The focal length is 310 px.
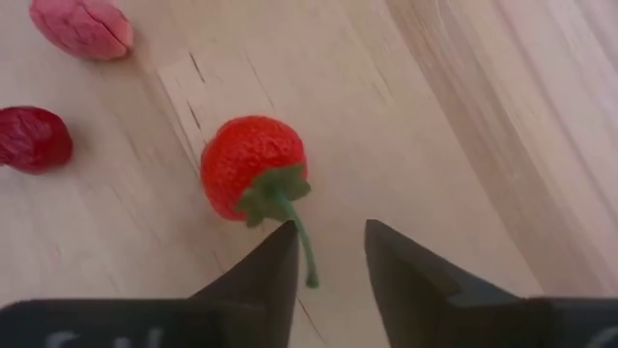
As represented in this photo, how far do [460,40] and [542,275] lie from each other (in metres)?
0.115

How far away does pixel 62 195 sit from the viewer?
0.424 feet

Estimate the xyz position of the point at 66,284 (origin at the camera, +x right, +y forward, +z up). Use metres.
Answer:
(-0.098, 0.127, -0.045)

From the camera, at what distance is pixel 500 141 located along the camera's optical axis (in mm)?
145

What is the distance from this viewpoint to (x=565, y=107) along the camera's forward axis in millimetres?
149

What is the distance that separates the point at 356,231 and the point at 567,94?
0.401ft

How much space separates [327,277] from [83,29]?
13.6 centimetres

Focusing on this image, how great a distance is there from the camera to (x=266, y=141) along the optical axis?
3.98 inches

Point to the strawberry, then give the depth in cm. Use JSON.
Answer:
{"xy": [253, 166], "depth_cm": 9.9}

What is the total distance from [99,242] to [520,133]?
19.3cm

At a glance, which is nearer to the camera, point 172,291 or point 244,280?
point 244,280

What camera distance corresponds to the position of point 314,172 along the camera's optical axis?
5.42 inches

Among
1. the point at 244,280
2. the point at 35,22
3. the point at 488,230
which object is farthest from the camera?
the point at 488,230

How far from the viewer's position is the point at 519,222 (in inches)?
5.62

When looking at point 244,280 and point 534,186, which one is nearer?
point 244,280

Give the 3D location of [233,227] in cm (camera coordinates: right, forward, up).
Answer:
(-3.1, 13.3, -2.2)

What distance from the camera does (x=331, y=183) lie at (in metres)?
0.138

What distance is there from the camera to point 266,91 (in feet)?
0.456
